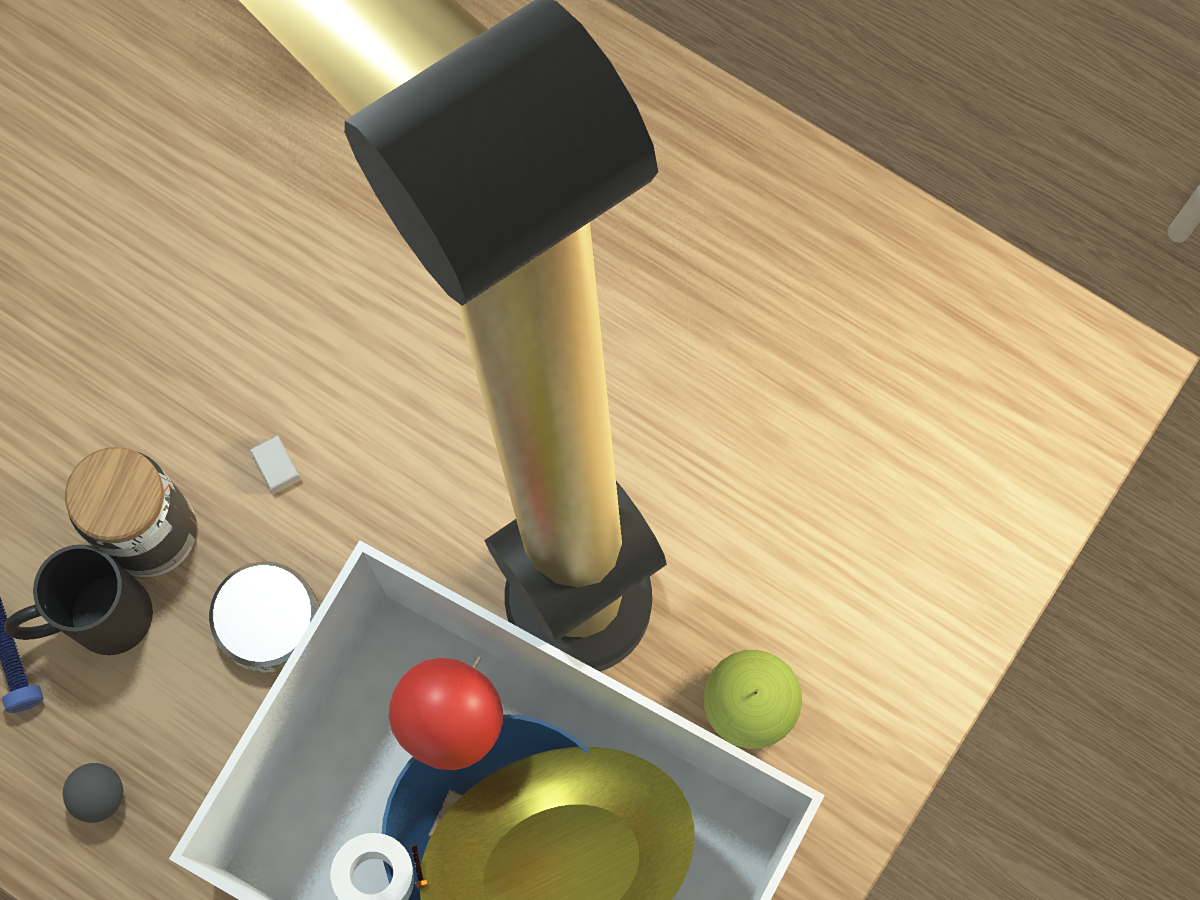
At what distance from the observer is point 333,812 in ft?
5.15

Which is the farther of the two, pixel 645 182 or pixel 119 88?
pixel 119 88

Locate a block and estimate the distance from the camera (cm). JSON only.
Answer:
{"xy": [275, 464], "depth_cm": 162.9}

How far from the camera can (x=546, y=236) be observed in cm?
81.7

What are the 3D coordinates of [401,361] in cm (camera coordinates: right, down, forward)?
(-16.6, -7.4, 167.1)

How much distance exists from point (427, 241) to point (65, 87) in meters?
1.03

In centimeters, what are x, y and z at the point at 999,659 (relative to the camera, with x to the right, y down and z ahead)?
(32.0, 16.8, 160.4)

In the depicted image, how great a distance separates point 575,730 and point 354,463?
0.29 meters

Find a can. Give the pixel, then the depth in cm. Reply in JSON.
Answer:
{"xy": [261, 615], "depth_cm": 157.9}

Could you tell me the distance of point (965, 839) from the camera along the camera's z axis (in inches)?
93.93

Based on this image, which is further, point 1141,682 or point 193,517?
point 1141,682

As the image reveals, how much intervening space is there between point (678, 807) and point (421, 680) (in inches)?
8.15

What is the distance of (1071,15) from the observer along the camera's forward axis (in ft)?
8.77

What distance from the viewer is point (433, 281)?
1690 millimetres

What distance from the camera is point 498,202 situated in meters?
0.79

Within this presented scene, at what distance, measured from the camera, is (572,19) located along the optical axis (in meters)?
0.80

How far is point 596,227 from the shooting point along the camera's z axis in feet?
5.59

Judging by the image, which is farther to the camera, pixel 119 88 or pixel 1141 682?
pixel 1141 682

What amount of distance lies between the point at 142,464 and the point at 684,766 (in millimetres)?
481
